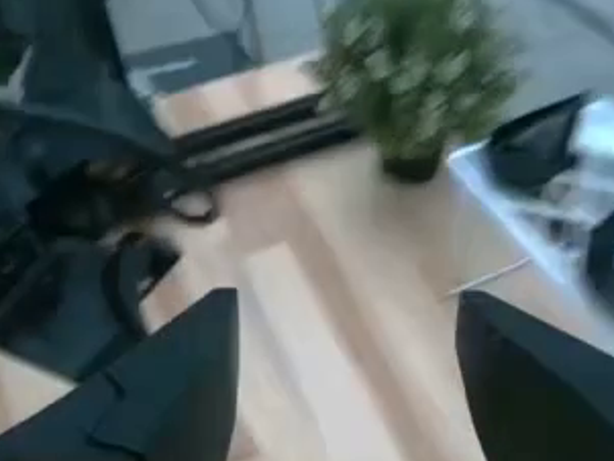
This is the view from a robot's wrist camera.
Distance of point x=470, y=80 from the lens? Approx. 53 centimeters.
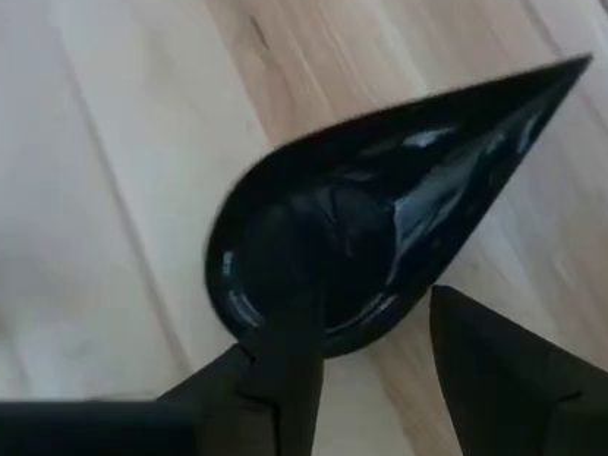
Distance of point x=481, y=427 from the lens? Approx. 8 centimeters.
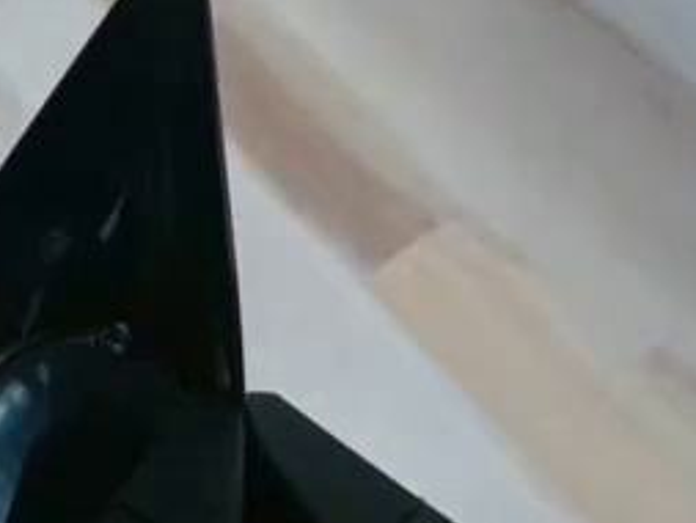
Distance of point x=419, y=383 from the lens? Approx. 25 centimeters.
